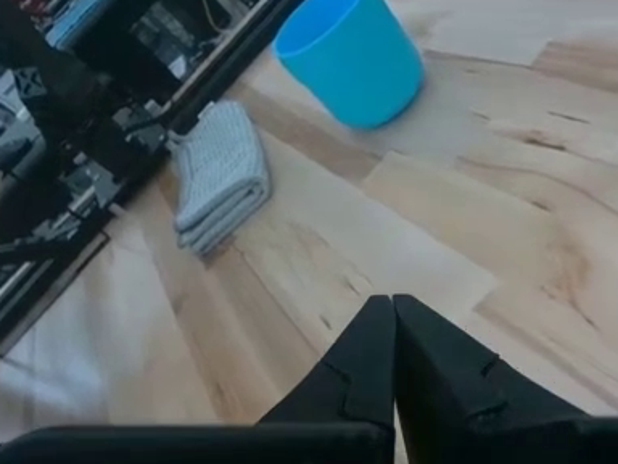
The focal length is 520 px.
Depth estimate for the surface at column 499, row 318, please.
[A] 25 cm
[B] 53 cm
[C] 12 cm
[A] 25 cm
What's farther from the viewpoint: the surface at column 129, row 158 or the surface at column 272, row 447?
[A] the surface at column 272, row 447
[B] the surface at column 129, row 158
[B] the surface at column 129, row 158
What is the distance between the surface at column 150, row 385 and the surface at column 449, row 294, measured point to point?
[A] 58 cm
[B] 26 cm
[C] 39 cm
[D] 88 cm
[B] 26 cm
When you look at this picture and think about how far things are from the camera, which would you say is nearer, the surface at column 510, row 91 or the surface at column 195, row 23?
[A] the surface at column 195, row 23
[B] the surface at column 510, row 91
[B] the surface at column 510, row 91
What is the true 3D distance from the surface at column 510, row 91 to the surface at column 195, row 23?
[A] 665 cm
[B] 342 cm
[B] 342 cm
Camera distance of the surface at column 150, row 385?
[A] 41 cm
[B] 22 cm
[A] 41 cm
